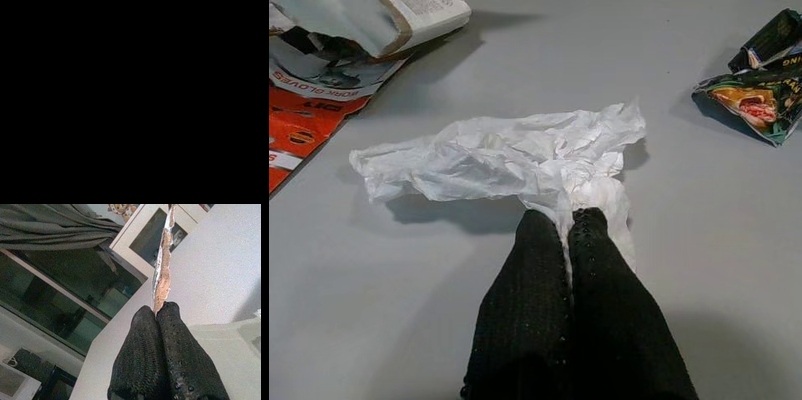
Does the gap between the lens and the point at [173, 341] exceed 2 inches? (yes/no)
Answer:
yes
Does the gap between the lens and the point at [95, 213] exceed 23 inches? (yes/no)
Answer:
yes
Does the gap between the lens and the point at [150, 359] exceed 4 inches? (yes/no)
Answer:
no
Does the gap between the lens and the point at [7, 220] exceed 20 inches? (yes/no)
Answer:
yes
Does the gap between the lens and the point at [111, 257] exceed 120 inches? (yes/no)
Answer:
no
Does the gap between the lens and the point at [125, 368] exceed 1.1 inches? (yes/no)
Answer:
yes
dist the point at [140, 241] to the point at [95, 213]? A rough figure will do.
Answer:
Approximately 18 inches.
Are the camera and the point at [140, 241] separated by more than 20 inches? (yes/no)
Answer:
yes
